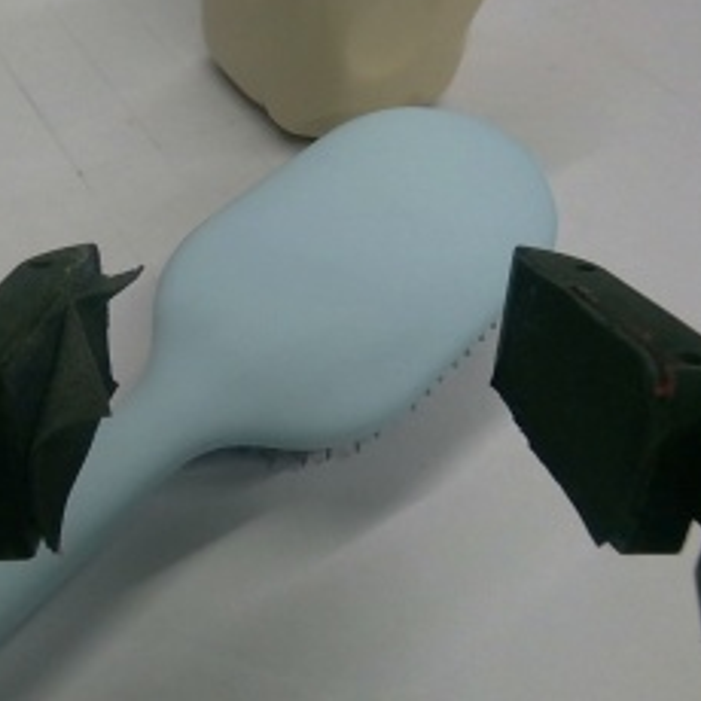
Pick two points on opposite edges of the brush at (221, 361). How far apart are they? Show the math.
Physical span ≈ 5.2 cm
Endpoints: (160, 277), (285, 450)
Span in pixels = √((285 - 160)² + (450 - 277)²) = 213 px
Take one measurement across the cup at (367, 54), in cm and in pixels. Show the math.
Physical span ≈ 9.1 cm
Endpoints: (211, 54), (461, 54)
Span in pixels = 461 - 211 = 250 px
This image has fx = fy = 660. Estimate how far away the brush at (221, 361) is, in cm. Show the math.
Depth = focal length × physical span / span in pixels = 660 × 5.2 / 213 = 16.1 cm
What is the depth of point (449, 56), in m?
0.236
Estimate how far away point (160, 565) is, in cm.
15.6
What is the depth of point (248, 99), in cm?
25.5
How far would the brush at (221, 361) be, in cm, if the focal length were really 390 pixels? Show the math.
Depth = focal length × physical span / span in pixels = 390 × 5.2 / 213 = 9.5 cm
